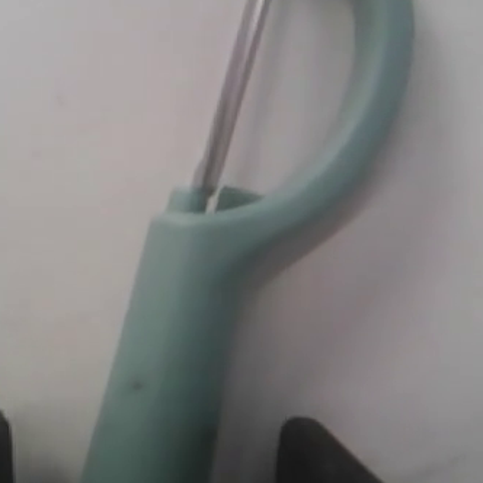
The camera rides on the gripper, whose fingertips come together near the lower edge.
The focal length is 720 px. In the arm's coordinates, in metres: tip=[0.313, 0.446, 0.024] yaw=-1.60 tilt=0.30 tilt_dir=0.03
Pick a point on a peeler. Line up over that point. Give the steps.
Peeler: pixel (184, 296)
Spot straight below the gripper: (154, 482)
Gap right in the image ~ 0.003 m
Gap up in the image ~ 0.032 m
Image right, in the arm's axes = (cos(yaw), sin(yaw)) = (cos(-1.60), sin(-1.60)) = (-0.029, -1.000)
Image up, in the arm's axes = (-sin(yaw), cos(yaw)) = (1.000, -0.029)
Move = gap right * image right + gap up * image up = 0.003 * (-0.029, -1.000) + 0.032 * (1.000, -0.029) = (0.032, -0.004) m
Goal = tip + move = (0.313, 0.446) + (0.032, -0.004) = (0.345, 0.442) m
Length of the move = sqrt(0.032**2 + (-0.004)**2) = 0.032 m
Lined up before the move (within 0.02 m)? 0.032 >= 0.02, so no
